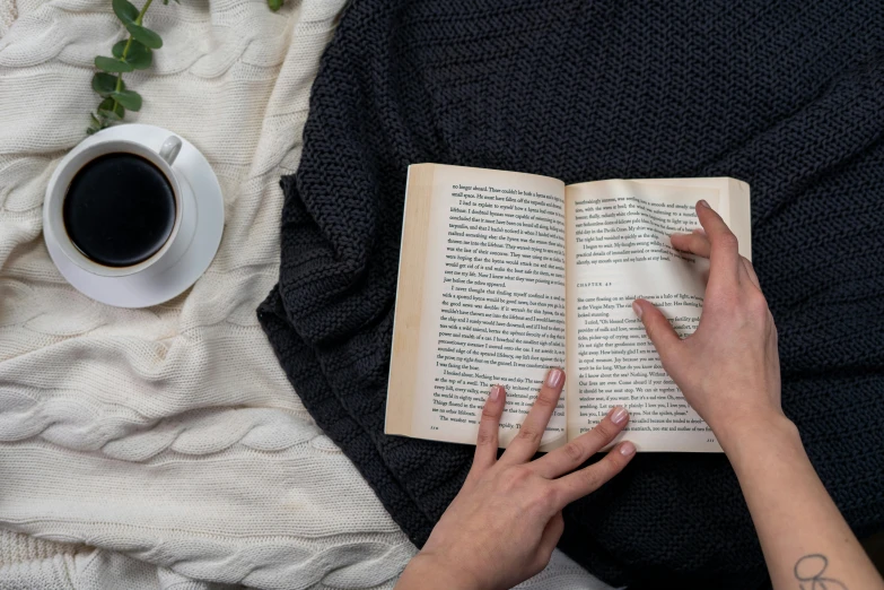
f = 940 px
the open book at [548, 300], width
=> 25.7 centimetres.
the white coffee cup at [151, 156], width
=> 9.0 centimetres.
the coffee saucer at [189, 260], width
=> 12.8 centimetres.
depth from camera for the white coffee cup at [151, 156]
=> 62.6 centimetres.
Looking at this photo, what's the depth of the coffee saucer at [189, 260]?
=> 67.2 centimetres.
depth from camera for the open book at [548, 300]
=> 66.8 centimetres.
